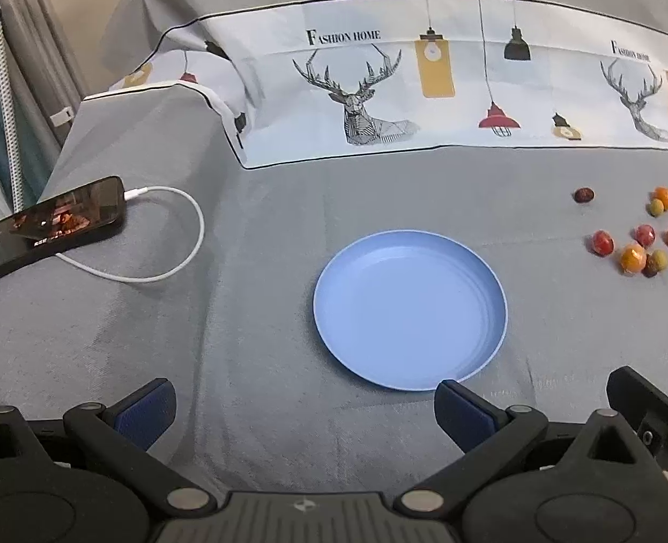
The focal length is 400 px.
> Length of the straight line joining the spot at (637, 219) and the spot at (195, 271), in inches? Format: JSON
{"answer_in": 24.4}
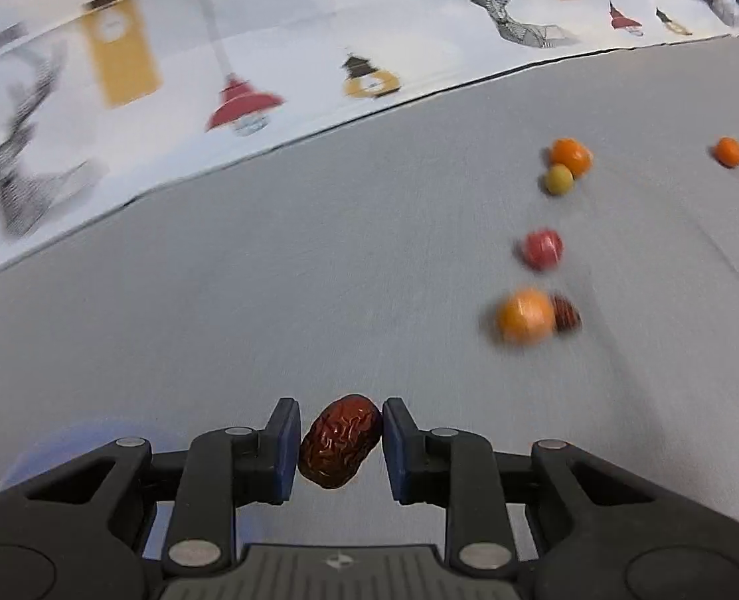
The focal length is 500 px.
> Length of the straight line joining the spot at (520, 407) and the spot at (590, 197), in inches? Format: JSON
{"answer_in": 8.7}
